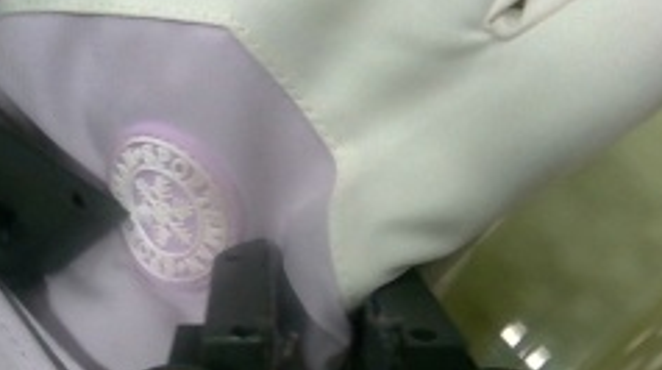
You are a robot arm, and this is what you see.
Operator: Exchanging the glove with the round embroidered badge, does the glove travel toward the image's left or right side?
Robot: left
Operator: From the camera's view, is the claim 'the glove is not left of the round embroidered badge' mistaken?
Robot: no
